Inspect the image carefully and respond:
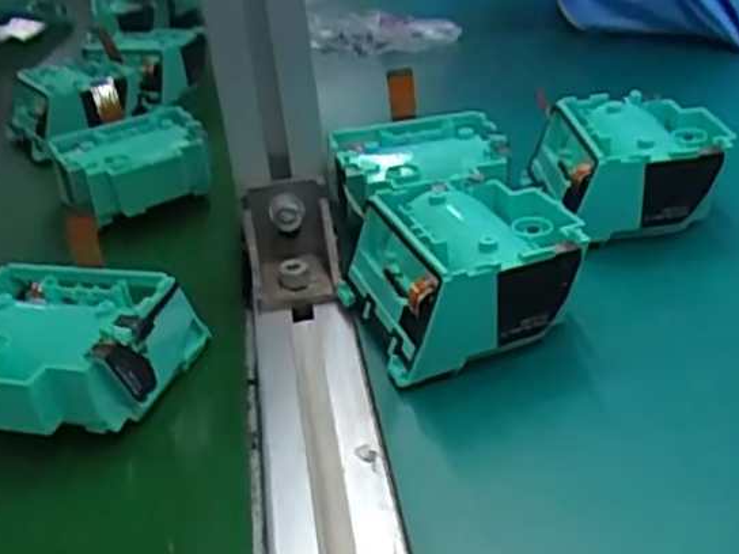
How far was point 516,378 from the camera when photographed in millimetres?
301

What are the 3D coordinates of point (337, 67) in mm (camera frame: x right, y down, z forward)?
(-25, -165, 678)

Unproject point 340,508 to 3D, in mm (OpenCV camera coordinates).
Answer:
(-9, 68, 251)

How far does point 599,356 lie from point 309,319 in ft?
0.368

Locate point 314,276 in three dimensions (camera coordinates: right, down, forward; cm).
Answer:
(-2.4, 0.0, 36.8)

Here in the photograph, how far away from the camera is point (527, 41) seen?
2.181 feet

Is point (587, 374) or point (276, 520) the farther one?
point (587, 374)

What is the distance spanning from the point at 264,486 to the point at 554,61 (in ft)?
1.575

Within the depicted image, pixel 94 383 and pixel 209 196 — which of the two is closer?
pixel 94 383

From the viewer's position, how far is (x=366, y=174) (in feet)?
1.188

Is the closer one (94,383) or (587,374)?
(94,383)

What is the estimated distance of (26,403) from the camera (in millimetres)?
274

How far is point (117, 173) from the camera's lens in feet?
1.396

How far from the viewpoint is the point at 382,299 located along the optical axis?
1.048ft

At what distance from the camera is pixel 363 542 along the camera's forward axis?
0.240 metres

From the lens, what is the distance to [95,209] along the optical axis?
0.437 metres

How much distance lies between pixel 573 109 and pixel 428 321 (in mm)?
168

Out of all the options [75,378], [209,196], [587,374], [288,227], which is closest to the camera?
[75,378]

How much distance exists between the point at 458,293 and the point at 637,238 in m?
0.122

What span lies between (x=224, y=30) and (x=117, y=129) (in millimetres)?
146

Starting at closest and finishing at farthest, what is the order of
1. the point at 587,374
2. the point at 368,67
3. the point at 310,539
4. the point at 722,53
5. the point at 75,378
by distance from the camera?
1. the point at 310,539
2. the point at 75,378
3. the point at 587,374
4. the point at 722,53
5. the point at 368,67

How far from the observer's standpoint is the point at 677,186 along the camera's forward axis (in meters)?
0.356

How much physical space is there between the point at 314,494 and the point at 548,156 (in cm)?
22.4
